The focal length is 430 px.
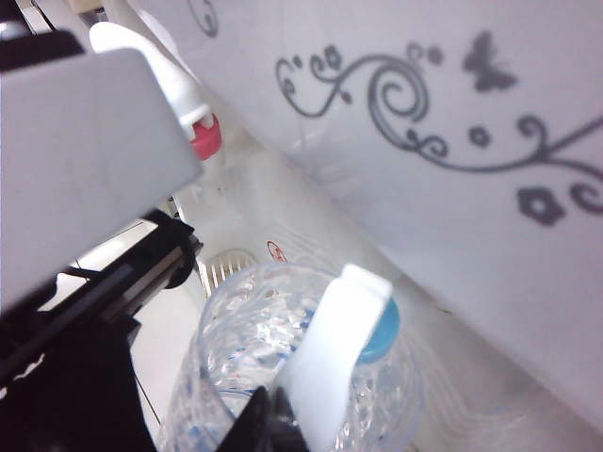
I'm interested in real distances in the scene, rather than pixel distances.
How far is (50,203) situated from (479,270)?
0.215 ft

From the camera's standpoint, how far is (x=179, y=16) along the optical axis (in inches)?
4.81

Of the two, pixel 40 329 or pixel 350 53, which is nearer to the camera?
pixel 350 53

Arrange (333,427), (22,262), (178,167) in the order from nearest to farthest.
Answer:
(22,262)
(178,167)
(333,427)

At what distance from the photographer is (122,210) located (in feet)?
0.178

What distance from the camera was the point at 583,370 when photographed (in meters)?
0.069

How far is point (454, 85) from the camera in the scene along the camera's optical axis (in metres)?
0.060

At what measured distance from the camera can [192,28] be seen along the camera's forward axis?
119 millimetres

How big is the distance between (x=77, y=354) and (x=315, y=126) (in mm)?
79

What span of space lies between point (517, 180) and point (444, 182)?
0.013 metres

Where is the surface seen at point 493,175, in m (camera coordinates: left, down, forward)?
(-0.027, -0.007, 0.063)

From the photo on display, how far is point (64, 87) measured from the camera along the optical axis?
0.168 ft

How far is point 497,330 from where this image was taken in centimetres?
8.0

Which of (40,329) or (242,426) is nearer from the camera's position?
(242,426)

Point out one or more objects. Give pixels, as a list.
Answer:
- cold water outlet (377,330)

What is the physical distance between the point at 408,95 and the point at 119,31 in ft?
0.461

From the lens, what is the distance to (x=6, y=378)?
96mm

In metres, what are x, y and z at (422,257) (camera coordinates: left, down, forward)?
(-0.023, 0.007, 0.087)
